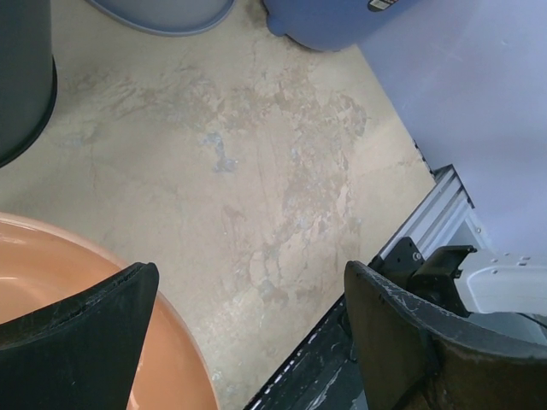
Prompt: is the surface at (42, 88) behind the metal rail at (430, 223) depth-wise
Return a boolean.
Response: False

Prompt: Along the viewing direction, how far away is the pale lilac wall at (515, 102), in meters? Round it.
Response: 0.59 m

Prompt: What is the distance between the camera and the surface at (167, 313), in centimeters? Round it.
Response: 18 cm

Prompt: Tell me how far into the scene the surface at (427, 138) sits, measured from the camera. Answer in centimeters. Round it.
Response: 72 cm

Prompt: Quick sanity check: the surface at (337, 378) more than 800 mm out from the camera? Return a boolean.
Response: False

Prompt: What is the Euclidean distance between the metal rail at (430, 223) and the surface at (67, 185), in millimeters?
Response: 569 mm

